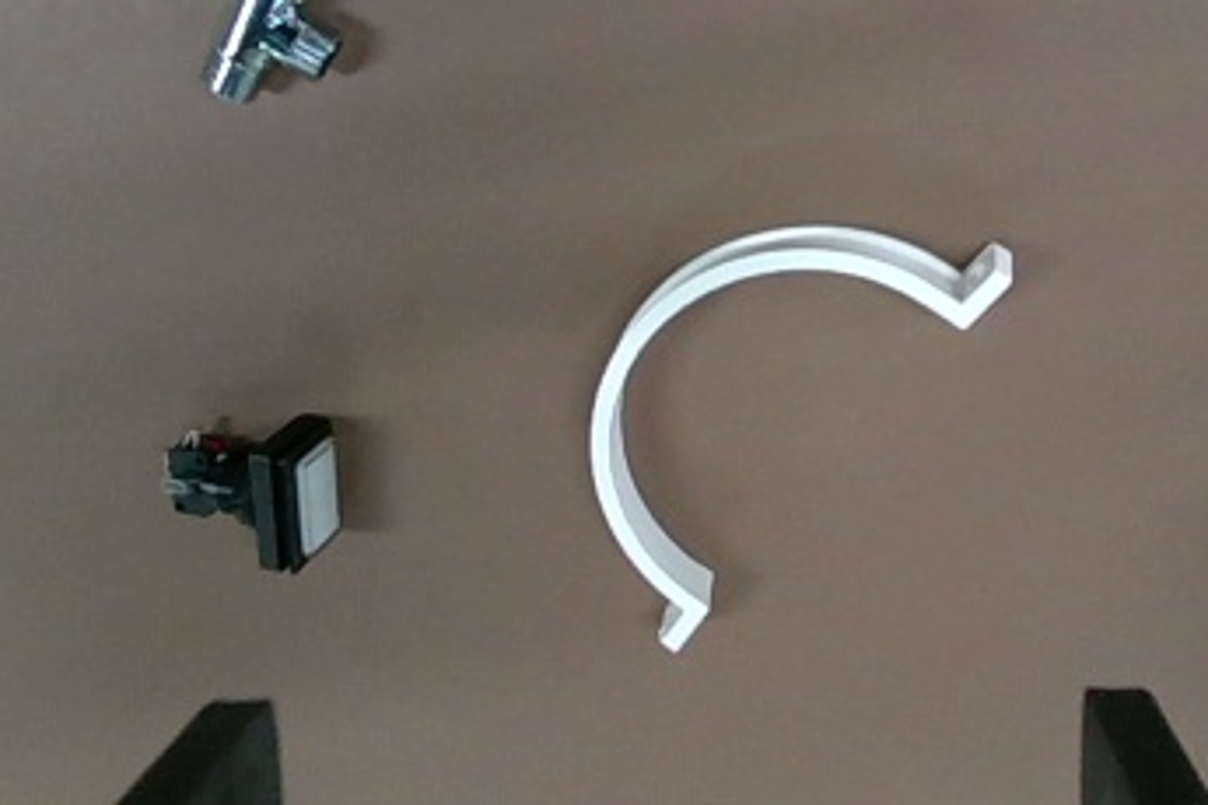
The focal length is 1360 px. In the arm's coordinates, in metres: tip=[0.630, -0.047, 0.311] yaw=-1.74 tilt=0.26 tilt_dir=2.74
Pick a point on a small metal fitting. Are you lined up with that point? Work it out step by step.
Small metal fitting: pixel (274, 19)
Going straight down, the gripper lands at: (797, 77)
Offset right in the picture ≈ -0.175 m
Offset up in the picture ≈ 0.025 m
Picture right, in the arm's axes = (cos(yaw), sin(yaw)) = (cos(-1.74), sin(-1.74)) = (-0.168, -0.986)
Picture up, in the arm's axes = (-sin(yaw), cos(yaw)) = (0.986, -0.168)
Move = offset right × picture right + offset up × picture up = -0.175 × (-0.168, -0.986) + 0.025 × (0.986, -0.168) = (0.054, 0.168) m
New position = tip + move = (0.630, -0.047) + (0.054, 0.168) = (0.684, 0.121) m
Distance to move = √(0.054² + 0.168²) = 0.176 m
Lined up (within 0.02 m)? 0.176 ≥ 0.02, so no
